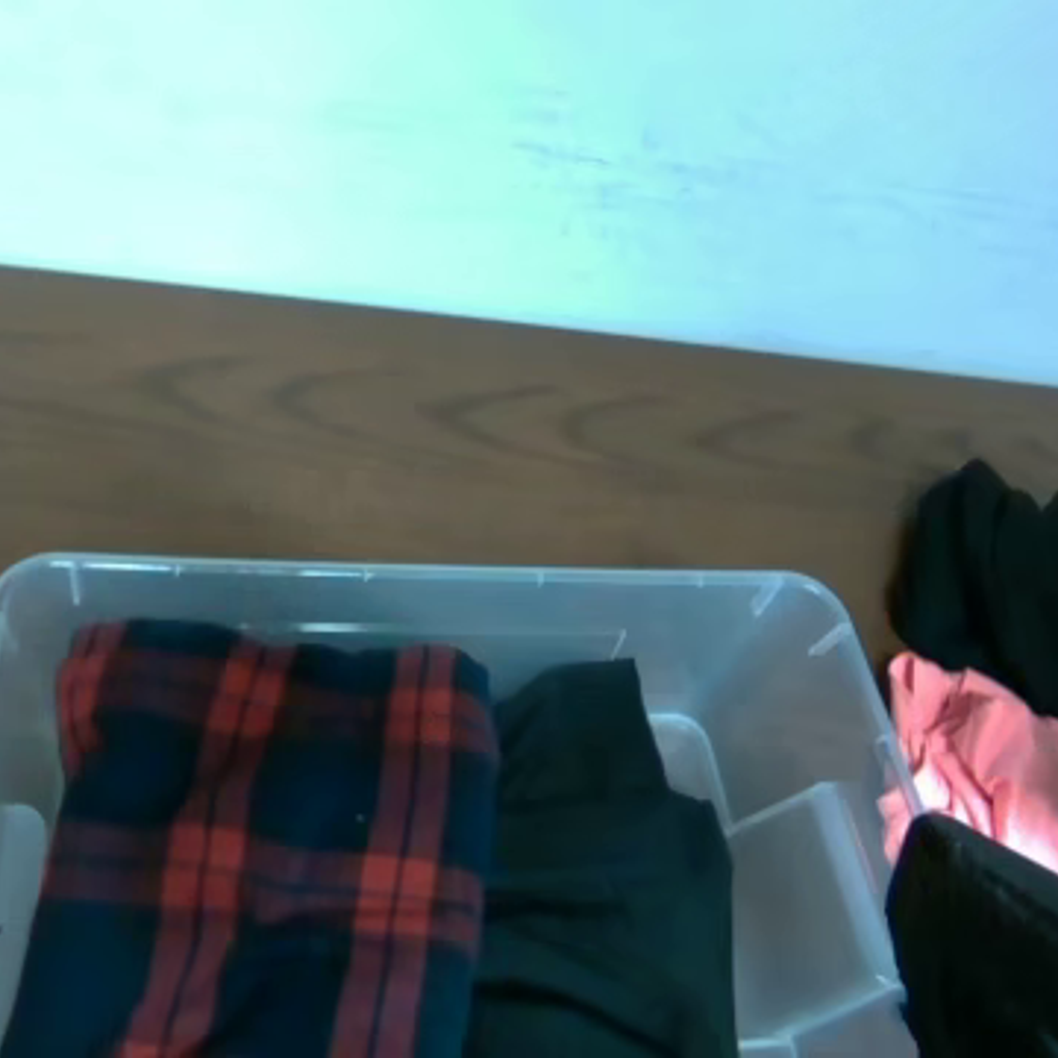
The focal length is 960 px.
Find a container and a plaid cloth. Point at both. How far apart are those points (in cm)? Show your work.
Container: at (771, 721), depth ≈ 48.8 cm
Plaid cloth: at (254, 927), depth ≈ 33.9 cm
Gap across the image ≈ 24.3 cm
Depth gap = 48.8 − 33.9 = 14.9 cm
Straight-line distance = √(gap across the image² + depth gap²) = √(24.3² + 14.9²) = 28.5 cm
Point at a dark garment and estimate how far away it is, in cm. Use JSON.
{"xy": [606, 950], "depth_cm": 42.3}
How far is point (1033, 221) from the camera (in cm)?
69.0
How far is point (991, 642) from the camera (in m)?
0.59
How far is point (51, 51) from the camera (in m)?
0.55
